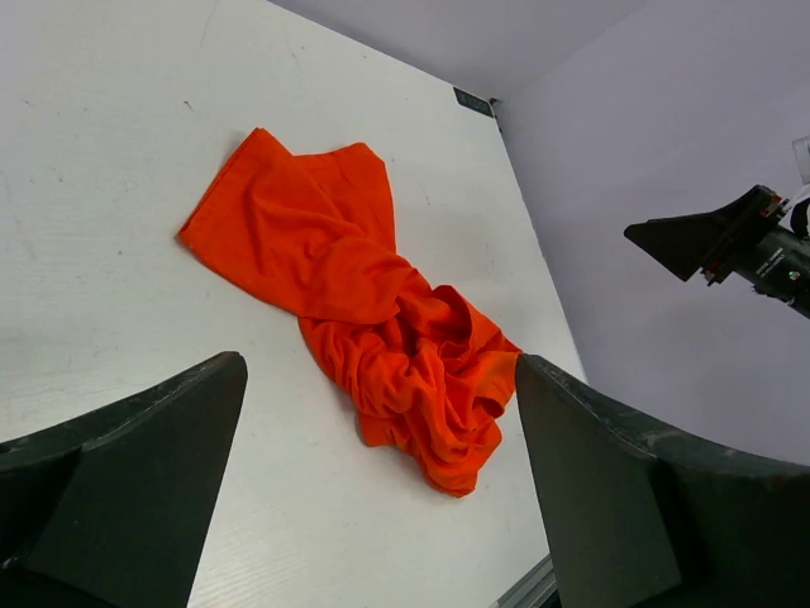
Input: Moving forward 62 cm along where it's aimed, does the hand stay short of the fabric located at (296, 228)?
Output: nope
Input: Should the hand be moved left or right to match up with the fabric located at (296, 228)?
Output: left
